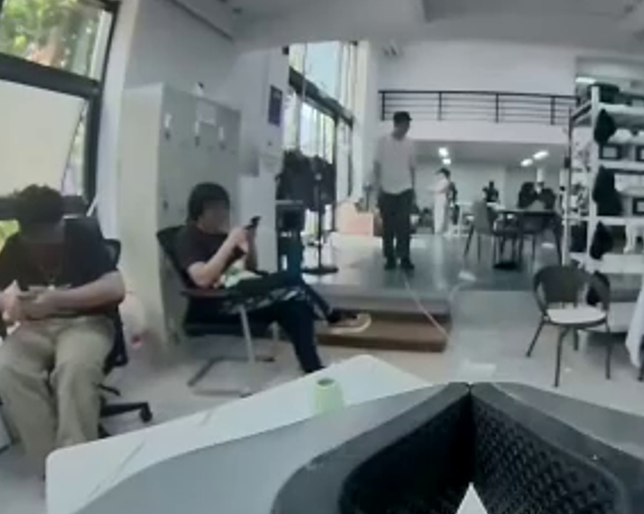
Tell me which of the small bottle @ (326, 394) and the spot at pixel (510, 296) is more distant from the lens. Answer: spot at pixel (510, 296)
Could you figure out which of the spot at pixel (456, 117) and the spot at pixel (403, 1) is farther away? Answer: spot at pixel (456, 117)
Determine the distance from the spot at pixel (460, 80) to the small bottle @ (326, 394). Answer in cm. A rough figure will do. Answer: 518
The spot at pixel (217, 76) and the spot at pixel (460, 80): which is further from the camera? Answer: spot at pixel (460, 80)
How far does the spot at pixel (640, 328) lie from the point of view of this shot? Answer in cm. A rough figure will do. Answer: 140
Find the real distance, not the image one, between the spot at pixel (640, 328) and the spot at pixel (217, 76). Answer in cm. A rough figure will do. Answer: 404
What's the depth of the spot at pixel (324, 355) in this frame? Answer in cm. A rough figure will do. Answer: 263
